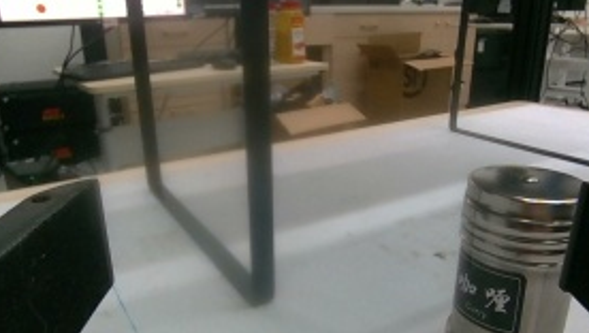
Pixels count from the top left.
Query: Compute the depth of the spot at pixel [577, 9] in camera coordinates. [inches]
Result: 88.0 in from the camera.
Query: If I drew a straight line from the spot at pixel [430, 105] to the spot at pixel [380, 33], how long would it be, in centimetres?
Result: approx 56.7 cm
